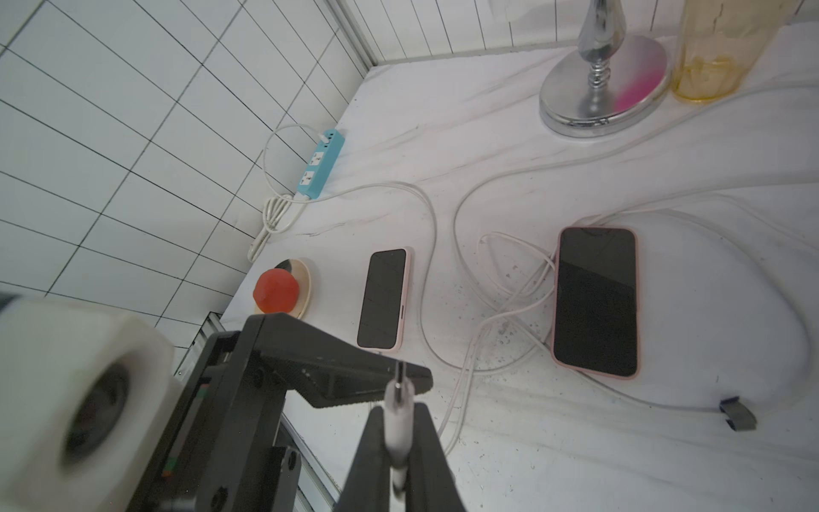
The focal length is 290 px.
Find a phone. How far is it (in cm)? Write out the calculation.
Position in the image: (595, 301)
Opposite edges: (595, 227), (595, 373)
Apparent size = 373 - 227 = 146 px
Real size ≈ 14.8 cm
Depth = focal length · real size / apparent size = 290 · 14.8 / 146 = 29.4 cm
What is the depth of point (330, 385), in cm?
13.7
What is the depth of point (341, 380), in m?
0.14
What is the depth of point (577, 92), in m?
0.40
